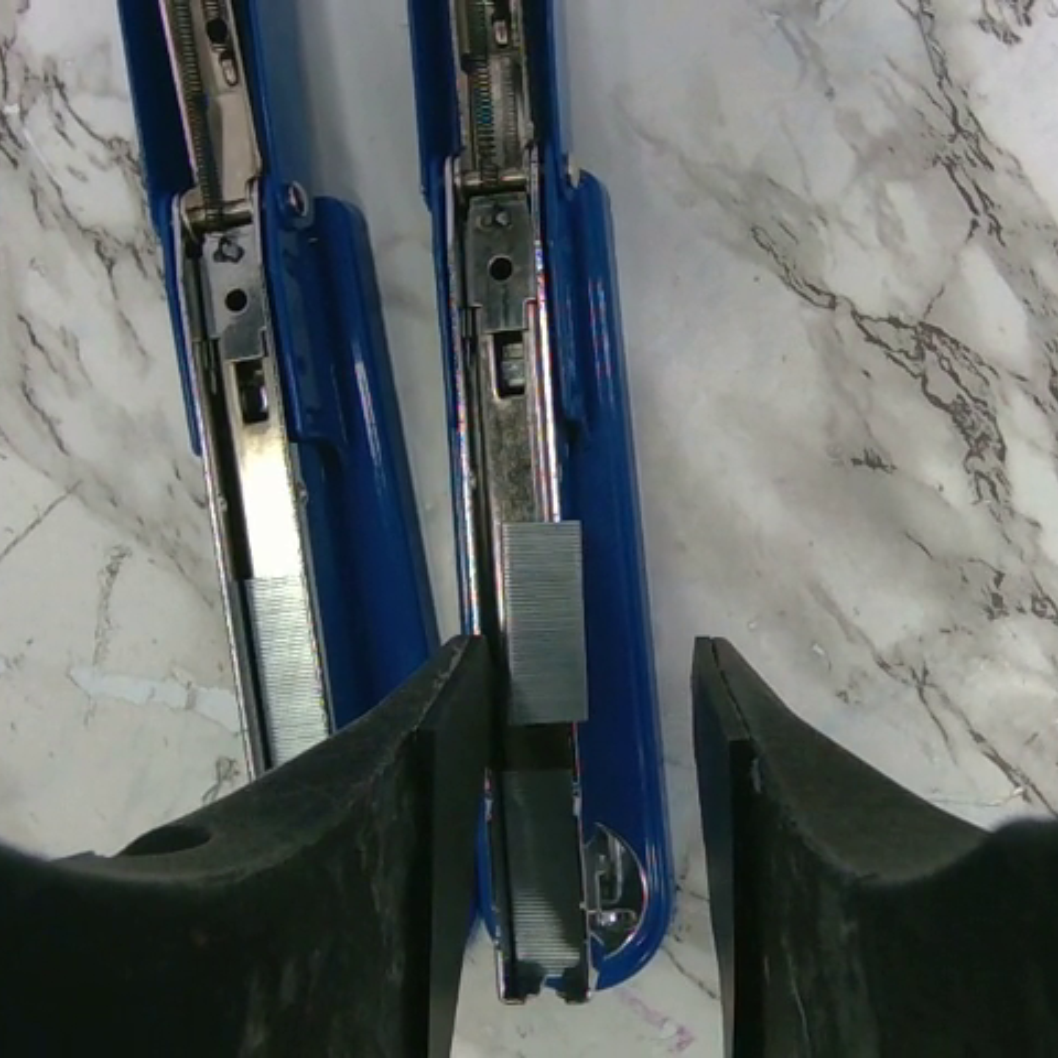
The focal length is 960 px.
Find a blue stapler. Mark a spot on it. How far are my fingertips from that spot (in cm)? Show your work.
Where the fingertips would meet: at (595, 656), depth ≈ 14.9 cm
Blue stapler: at (296, 428), depth ≈ 15.8 cm
Ahead = object depth - fingertip depth = 15.8 - 14.9 = 0.9 cm
Right of the fingertips ≈ -5.0 cm
Down from the fingertips ≈ -3.6 cm
Straight-line distance = √(ahead² + right² + down²) = √(0.9² + (-5.0)² + (-3.6)²) = 6.2 cm
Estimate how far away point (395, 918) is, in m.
0.09
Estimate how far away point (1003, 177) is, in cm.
17.2
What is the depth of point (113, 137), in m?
0.19
